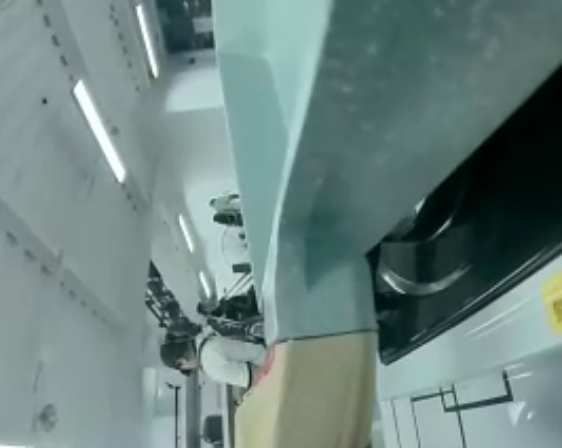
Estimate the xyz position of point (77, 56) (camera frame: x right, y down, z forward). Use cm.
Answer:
(-230.8, -205.0, 329.2)

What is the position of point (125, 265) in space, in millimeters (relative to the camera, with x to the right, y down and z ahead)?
(-2304, 547, 4453)

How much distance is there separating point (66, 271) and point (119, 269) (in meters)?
1.514

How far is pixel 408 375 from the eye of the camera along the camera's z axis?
0.177 m

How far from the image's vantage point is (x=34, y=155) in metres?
2.671

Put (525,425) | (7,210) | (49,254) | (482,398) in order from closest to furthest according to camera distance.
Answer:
(525,425) < (482,398) < (7,210) < (49,254)

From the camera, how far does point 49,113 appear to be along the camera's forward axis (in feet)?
9.652

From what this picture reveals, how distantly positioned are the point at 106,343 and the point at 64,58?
3.469 meters

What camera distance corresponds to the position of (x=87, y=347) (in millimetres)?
3065

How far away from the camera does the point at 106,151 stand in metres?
3.389

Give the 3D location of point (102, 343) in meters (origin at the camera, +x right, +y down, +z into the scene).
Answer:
(-2.199, 1.379, 3.404)

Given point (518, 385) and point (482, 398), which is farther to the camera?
point (482, 398)

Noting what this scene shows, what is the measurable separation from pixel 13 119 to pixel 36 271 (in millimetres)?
1388

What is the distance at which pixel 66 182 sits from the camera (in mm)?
3201

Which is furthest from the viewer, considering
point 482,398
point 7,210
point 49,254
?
point 49,254

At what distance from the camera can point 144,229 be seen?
16.700 ft

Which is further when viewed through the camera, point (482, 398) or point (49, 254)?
point (49, 254)

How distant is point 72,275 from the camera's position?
2.819 metres

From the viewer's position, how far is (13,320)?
6.792 feet

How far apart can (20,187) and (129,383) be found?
2795 millimetres

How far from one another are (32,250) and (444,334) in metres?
3.199

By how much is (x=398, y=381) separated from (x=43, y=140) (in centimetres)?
372.4
